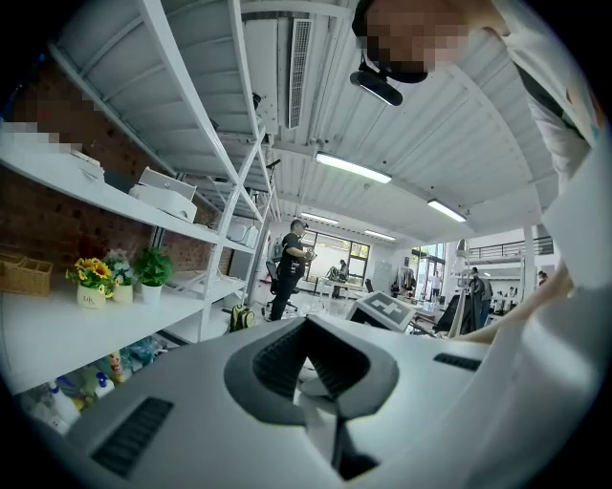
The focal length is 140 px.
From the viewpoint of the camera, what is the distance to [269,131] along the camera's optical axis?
4.984 feet

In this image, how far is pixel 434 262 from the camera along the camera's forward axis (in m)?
4.229

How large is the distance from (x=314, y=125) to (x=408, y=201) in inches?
100.57

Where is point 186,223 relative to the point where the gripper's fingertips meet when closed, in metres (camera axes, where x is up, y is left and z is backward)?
(0.146, 0.507, -0.398)

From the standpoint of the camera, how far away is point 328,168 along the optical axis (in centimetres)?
248.1

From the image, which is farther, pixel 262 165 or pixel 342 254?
pixel 342 254

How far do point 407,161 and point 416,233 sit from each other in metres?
3.201

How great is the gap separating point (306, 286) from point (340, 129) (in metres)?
4.643

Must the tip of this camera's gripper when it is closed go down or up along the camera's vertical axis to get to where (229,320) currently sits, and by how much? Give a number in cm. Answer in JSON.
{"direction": "down", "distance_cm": 76.2}

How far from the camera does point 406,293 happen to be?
4.750 meters

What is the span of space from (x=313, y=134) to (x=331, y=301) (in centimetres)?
436.9

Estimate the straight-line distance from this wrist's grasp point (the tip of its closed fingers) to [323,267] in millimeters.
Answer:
4837

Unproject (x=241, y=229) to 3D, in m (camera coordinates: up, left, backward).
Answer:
(0.167, 0.656, -1.415)

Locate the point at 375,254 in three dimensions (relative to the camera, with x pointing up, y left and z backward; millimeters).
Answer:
(-310, -2493, -4826)

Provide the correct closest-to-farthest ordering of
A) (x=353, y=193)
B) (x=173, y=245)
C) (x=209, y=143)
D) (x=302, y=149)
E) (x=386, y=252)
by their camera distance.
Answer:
1. (x=209, y=143)
2. (x=173, y=245)
3. (x=302, y=149)
4. (x=353, y=193)
5. (x=386, y=252)

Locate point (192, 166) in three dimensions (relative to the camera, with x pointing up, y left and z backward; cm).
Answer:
(51.0, 72.1, -72.0)

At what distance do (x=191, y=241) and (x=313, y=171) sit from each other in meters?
2.383

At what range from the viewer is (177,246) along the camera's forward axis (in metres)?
1.136

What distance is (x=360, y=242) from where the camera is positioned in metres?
5.007

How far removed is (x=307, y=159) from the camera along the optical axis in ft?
7.752

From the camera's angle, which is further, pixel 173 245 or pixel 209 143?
pixel 173 245

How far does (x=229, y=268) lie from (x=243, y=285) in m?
1.193

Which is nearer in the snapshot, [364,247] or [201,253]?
[201,253]

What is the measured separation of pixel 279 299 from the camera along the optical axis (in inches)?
82.70

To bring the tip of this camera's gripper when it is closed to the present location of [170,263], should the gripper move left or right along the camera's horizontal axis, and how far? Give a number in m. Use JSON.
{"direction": "left", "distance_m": 0.661}

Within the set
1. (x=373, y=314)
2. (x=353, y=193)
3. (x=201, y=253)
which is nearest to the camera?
(x=373, y=314)

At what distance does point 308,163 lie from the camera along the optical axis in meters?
2.459
